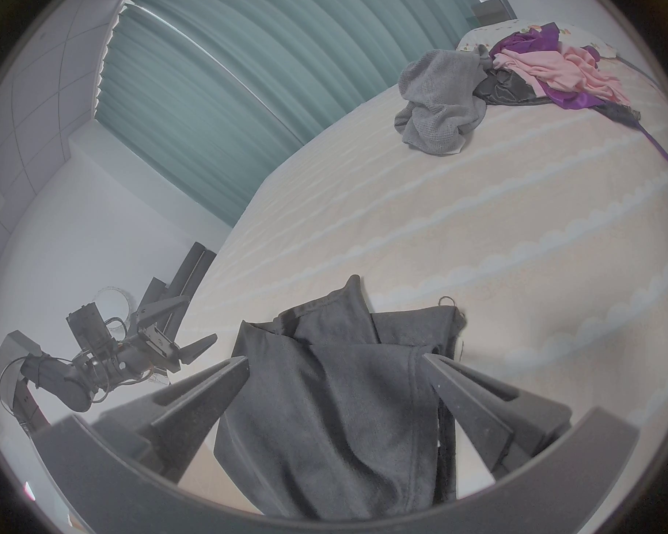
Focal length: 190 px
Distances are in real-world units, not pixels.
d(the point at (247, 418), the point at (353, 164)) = 0.497 m
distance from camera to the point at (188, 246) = 2.051 m
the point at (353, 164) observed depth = 0.400 m
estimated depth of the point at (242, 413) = 0.192 m
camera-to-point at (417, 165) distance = 0.253 m
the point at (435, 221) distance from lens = 0.186 m
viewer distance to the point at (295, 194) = 0.554 m
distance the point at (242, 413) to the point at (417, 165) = 0.425 m
